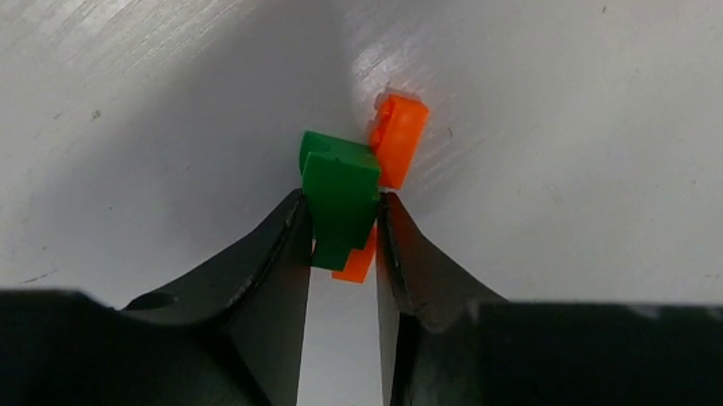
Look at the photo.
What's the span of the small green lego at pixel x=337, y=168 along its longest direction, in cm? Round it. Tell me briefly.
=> around 4 cm
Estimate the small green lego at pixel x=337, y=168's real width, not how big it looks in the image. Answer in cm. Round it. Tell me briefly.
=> Best guess: 2 cm.
